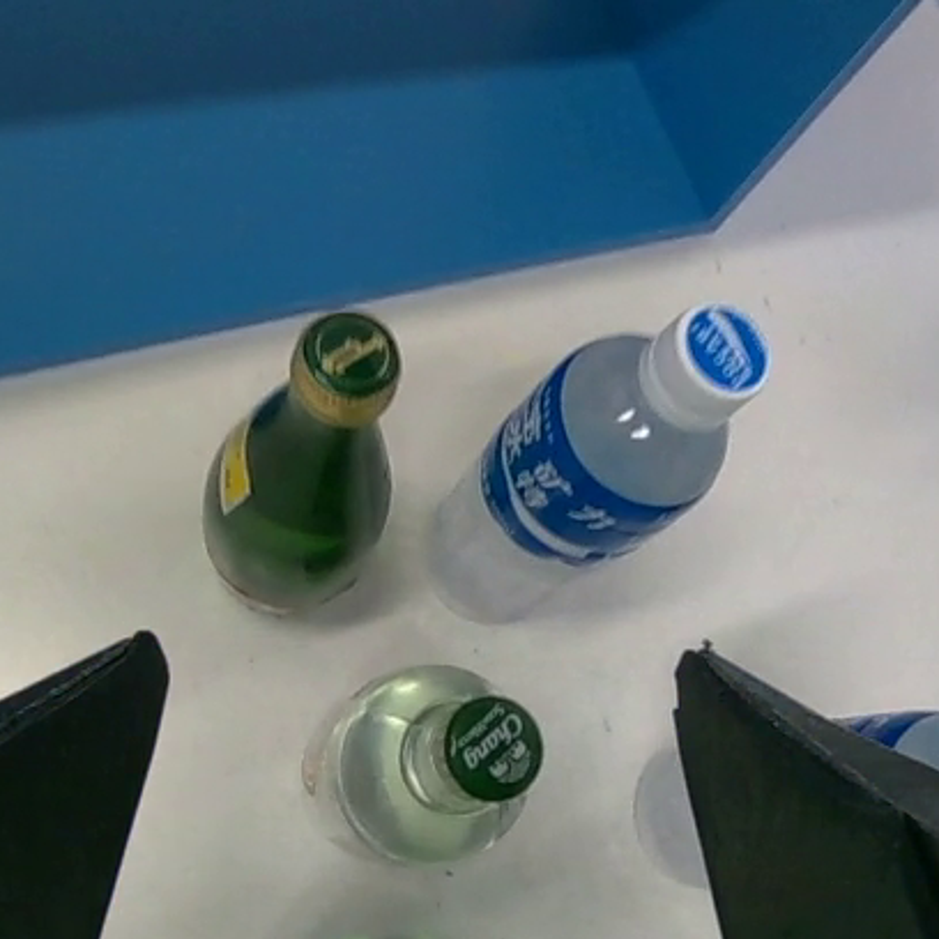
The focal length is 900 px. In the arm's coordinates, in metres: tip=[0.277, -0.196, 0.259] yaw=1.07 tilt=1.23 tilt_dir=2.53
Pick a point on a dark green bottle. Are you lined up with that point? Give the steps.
Dark green bottle: at (300, 472)
Spot straight below the gripper: (263, 784)
Error right in the picture ~ -0.010 m, ignoring height (the point only appears right of the landing spot because of the viewpoint)
Error up in the picture ~ 0.080 m
Picture right, in the arm's axes = (cos(yaw), sin(yaw)) = (cos(1.07), sin(1.07)) = (0.480, 0.877)
Picture up, in the arm's axes = (-sin(yaw), cos(yaw)) = (-0.877, 0.480)
Move = error right * picture right + error up * picture up = -0.010 * (0.480, 0.877) + 0.080 * (-0.877, 0.480) = (-0.075, 0.030) m
Target = tip + move = (0.277, -0.196) + (-0.075, 0.030) = (0.202, -0.166) m
Distance to move = sqrt((-0.075)**2 + 0.030**2) = 0.081 m
Lined up (within 0.02 m)? 0.081 >= 0.02, so no
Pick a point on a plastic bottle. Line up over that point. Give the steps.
Plastic bottle: at (611, 449)
Spot straight below the gripper: (263, 784)
Error right in the picture ~ 0.076 m
Error up in the picture ~ 0.085 m
Picture right, in the arm's axes = (cos(yaw), sin(yaw)) = (cos(1.07), sin(1.07)) = (0.480, 0.877)
Picture up, in the arm's axes = (-sin(yaw), cos(yaw)) = (-0.877, 0.480)
Move = error right * picture right + error up * picture up = 0.076 * (0.480, 0.877) + 0.085 * (-0.877, 0.480) = (-0.038, 0.107) m
Target = tip + move = (0.277, -0.196) + (-0.038, 0.107) = (0.239, -0.089) m
Distance to move = sqrt((-0.038)**2 + 0.107**2) = 0.114 m
Lined up before the move (within 0.02 m)? 0.114 >= 0.02, so no
